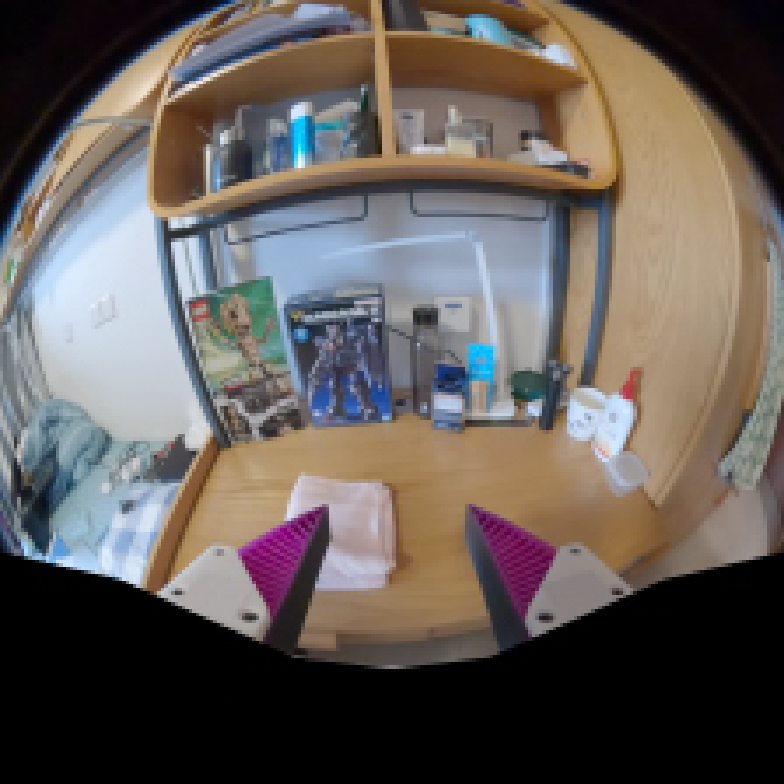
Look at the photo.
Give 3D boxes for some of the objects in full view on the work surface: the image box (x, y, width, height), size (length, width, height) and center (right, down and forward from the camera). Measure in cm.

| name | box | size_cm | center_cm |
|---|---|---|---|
| pink folded towel | [287, 476, 109, 116] | [19.2, 17.4, 5.6] | [-8.4, 22.3, 45.0] |

